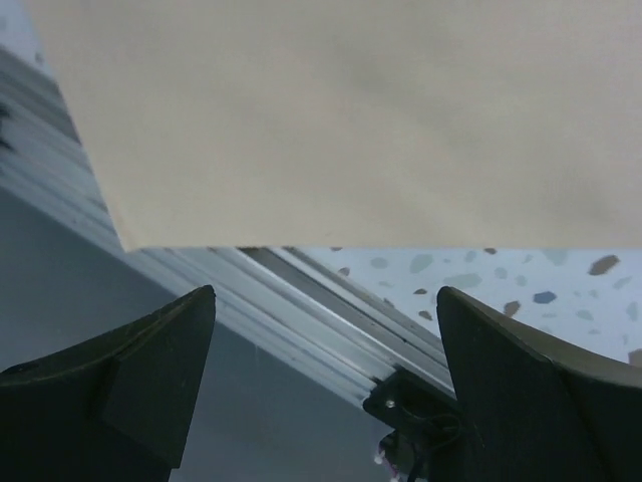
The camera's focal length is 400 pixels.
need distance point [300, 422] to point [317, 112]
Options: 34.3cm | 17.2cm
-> 34.3cm
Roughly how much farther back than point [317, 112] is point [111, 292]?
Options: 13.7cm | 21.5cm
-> 13.7cm
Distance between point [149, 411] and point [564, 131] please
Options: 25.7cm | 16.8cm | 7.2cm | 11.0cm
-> 25.7cm
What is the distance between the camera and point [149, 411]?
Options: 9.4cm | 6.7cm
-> 9.4cm
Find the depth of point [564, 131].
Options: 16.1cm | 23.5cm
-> 23.5cm
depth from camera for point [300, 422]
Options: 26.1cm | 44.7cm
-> 44.7cm
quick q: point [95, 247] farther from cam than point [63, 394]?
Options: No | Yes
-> Yes
